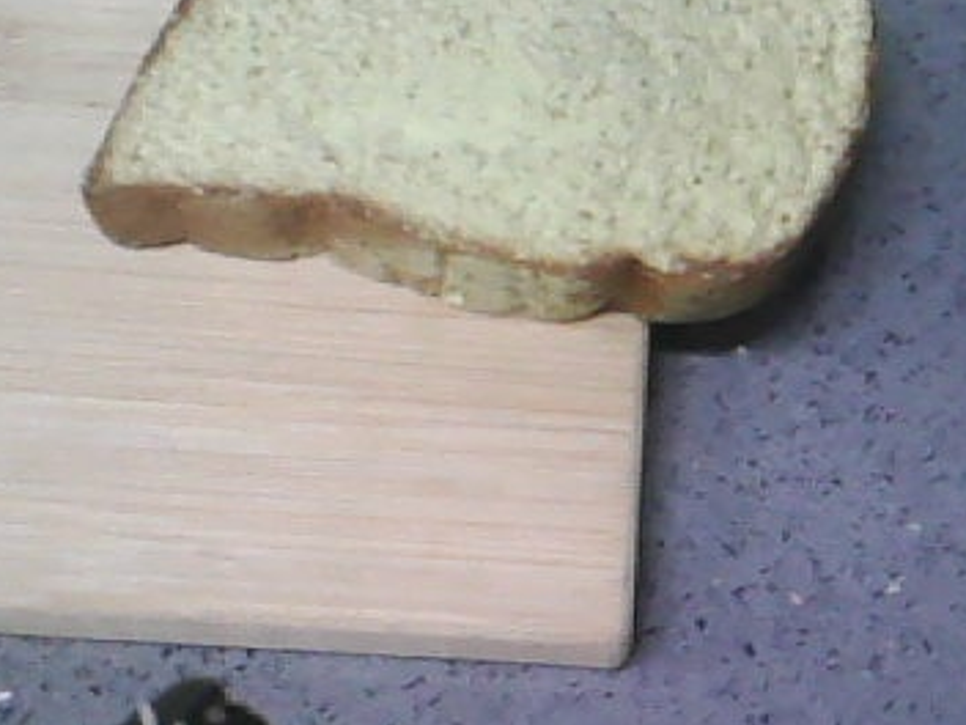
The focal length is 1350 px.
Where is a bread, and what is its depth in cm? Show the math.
Pixel: (492, 59)
Edge pixels: (177, 9), (854, 150)
Apparent size = √((854 - 177)² + (150 - 9)²) = 692 px
True size ≈ 14.0 cm
Distance = focal length × true size / apparent size = 1350 × 14.0 / 692 = 27.3 cm
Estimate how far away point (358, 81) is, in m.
0.27
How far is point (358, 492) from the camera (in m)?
0.25
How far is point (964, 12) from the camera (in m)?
0.33
